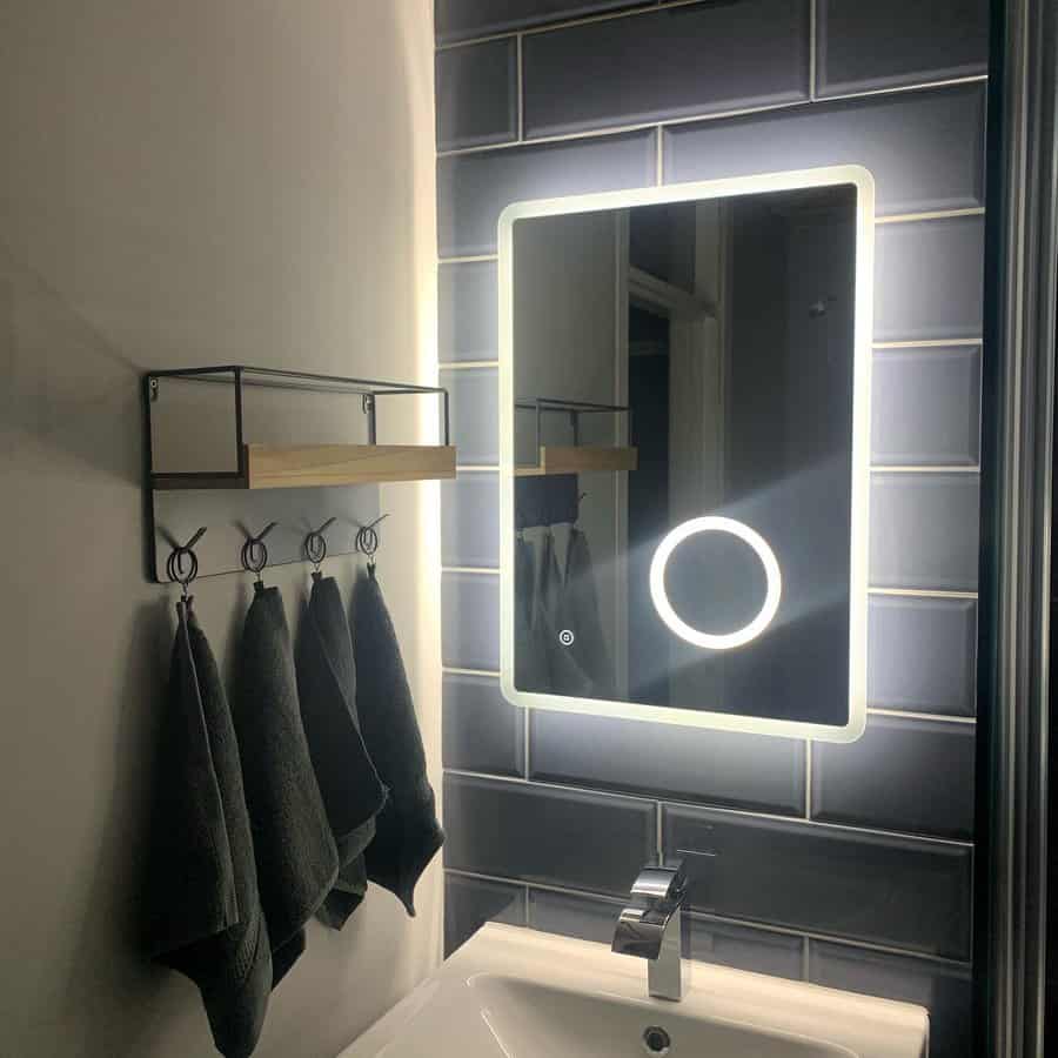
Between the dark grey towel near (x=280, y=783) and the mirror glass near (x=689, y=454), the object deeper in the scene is the mirror glass.
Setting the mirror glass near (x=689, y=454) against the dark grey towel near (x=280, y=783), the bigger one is the mirror glass.
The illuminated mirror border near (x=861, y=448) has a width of 0.4 m.
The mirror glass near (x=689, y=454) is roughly 0.5 m across.
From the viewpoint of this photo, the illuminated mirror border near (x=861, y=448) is 2.1 m away.
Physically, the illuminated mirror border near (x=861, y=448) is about 0.7 m in length.
